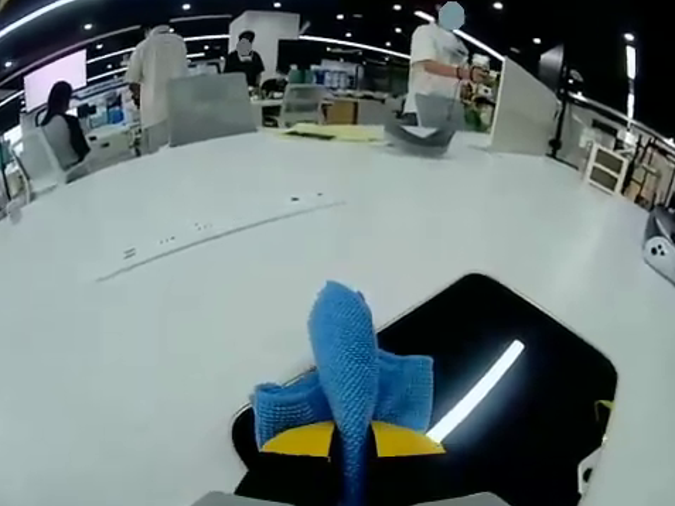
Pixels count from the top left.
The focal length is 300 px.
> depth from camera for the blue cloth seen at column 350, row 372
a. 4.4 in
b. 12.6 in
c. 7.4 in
a
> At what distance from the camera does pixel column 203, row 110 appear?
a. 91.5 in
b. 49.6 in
b
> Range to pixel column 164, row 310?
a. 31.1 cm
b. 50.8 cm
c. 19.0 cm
c
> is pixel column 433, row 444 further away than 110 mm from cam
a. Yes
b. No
b
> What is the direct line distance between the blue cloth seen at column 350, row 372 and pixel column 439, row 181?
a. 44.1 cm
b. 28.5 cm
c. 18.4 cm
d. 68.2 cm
a
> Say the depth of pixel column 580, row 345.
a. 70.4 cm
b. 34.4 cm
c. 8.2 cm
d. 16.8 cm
d
